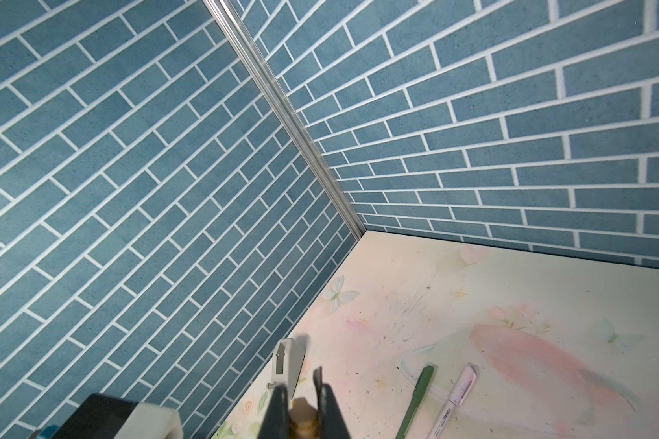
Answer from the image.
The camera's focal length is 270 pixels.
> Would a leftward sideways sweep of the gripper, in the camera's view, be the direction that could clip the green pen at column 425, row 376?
No.
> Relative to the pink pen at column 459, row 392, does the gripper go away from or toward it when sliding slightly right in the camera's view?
Toward.
